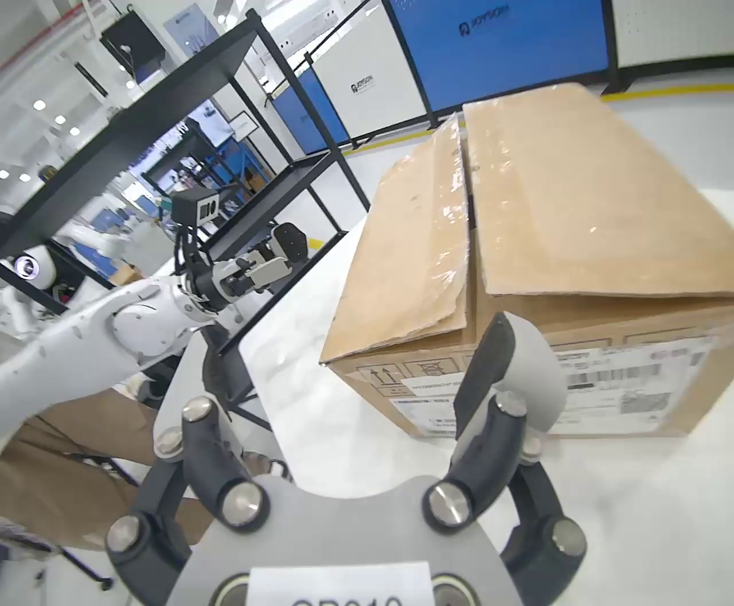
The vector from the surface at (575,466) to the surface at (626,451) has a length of 0.041 meters.
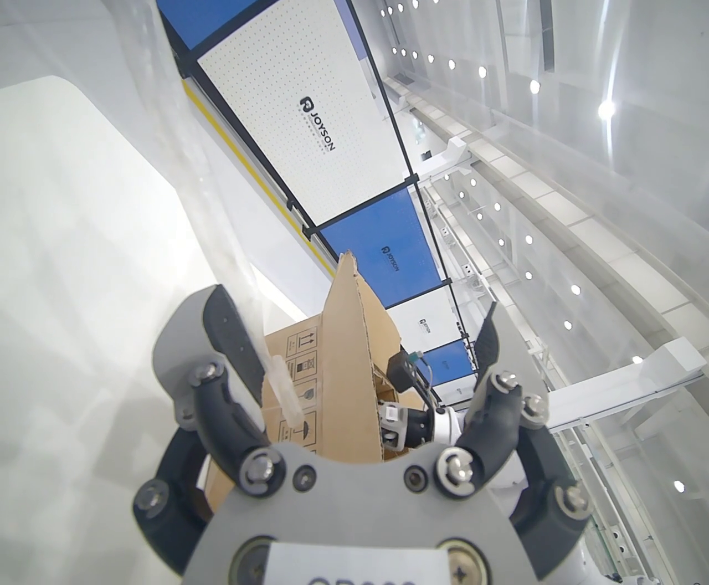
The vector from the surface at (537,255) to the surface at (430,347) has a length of 5.738 meters.
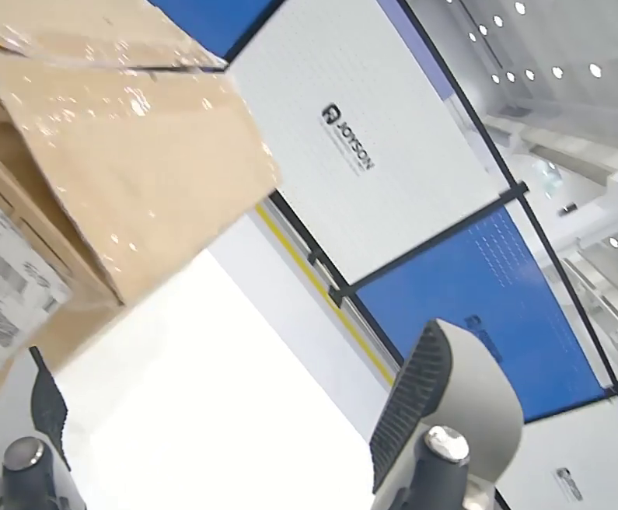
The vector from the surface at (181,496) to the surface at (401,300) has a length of 2.329 meters.
